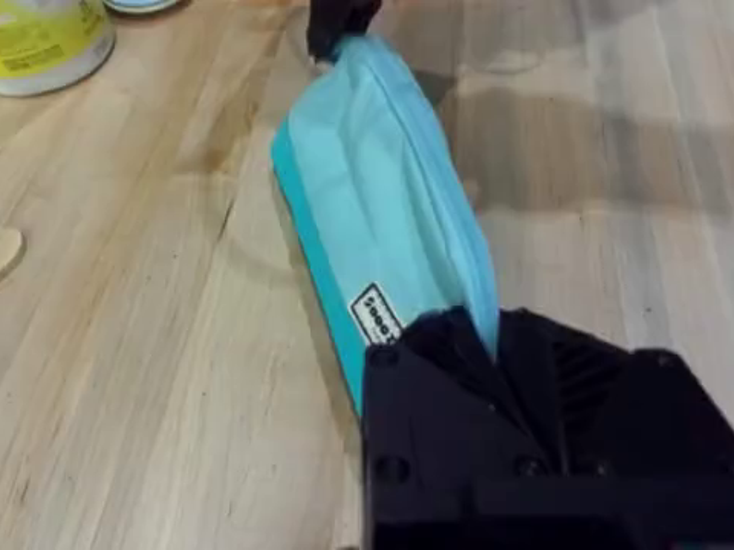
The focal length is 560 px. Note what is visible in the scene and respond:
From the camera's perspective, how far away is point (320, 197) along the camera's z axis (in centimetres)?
24.9

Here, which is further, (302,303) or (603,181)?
(603,181)

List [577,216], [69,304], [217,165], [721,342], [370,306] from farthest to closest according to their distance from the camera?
[217,165], [577,216], [69,304], [721,342], [370,306]

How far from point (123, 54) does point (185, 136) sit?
111mm

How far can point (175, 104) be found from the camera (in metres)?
0.393

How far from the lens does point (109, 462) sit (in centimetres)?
26.2

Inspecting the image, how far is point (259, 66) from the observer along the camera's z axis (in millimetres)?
412

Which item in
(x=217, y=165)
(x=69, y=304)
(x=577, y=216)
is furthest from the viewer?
(x=217, y=165)

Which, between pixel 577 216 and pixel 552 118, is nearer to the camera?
pixel 577 216

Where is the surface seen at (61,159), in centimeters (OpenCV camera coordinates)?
(-20.4, -7.7, 36.8)

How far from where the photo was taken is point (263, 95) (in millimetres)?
396

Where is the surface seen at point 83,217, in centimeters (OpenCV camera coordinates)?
(-17.6, -3.5, 34.1)

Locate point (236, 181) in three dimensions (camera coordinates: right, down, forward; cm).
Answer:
(-8.3, -6.0, 35.3)

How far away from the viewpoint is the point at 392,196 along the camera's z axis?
0.219 m

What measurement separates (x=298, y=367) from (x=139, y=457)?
0.086m

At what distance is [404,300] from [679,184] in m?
0.227

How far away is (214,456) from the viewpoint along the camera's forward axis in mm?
262

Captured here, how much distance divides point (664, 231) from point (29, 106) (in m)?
0.432

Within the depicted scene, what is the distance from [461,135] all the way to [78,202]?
249 millimetres

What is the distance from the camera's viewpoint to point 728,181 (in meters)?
0.342

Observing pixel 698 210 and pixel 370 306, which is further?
pixel 698 210

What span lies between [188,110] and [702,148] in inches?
13.40

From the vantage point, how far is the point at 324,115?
255 millimetres
